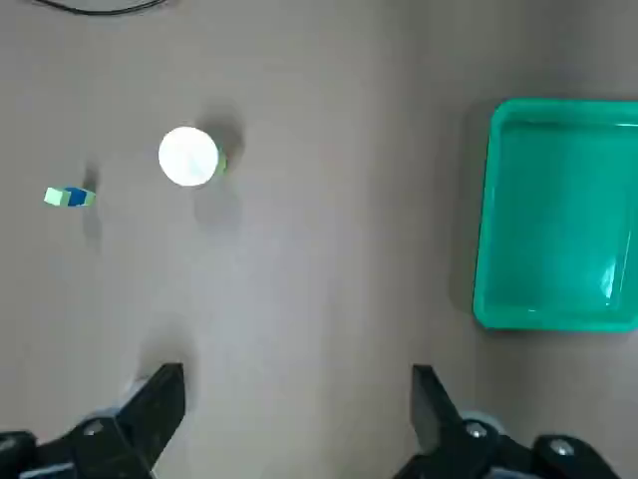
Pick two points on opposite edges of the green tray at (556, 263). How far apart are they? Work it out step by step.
Physical size ≈ 33.0 cm
Edge pixels: (555, 100), (555, 328)
Size in pixels = 328 - 100 = 228 px
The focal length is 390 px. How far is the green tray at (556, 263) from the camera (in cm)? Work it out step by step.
Depth = focal length · physical size / size in pixels = 390 · 33.0 / 228 = 56.4 cm
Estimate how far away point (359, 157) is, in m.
0.576
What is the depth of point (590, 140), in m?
0.562
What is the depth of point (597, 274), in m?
0.591
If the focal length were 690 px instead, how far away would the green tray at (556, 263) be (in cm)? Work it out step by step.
Depth = focal length · physical size / size in pixels = 690 · 33.0 / 228 = 99.9 cm
